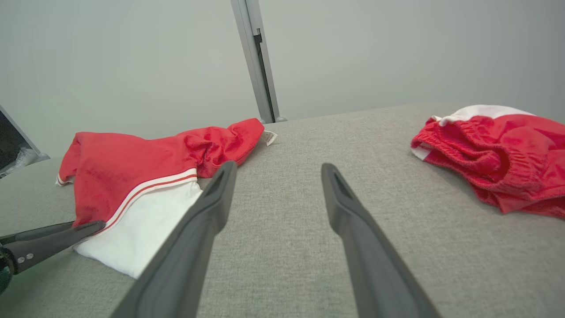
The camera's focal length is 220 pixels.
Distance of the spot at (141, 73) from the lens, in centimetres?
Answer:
65.7cm
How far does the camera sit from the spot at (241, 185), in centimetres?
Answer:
25.4cm
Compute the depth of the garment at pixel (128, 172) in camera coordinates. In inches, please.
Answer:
9.7in
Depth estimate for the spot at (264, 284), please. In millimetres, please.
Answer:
161mm
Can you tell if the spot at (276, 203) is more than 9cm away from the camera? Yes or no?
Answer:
yes
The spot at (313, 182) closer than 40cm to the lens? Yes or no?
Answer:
yes
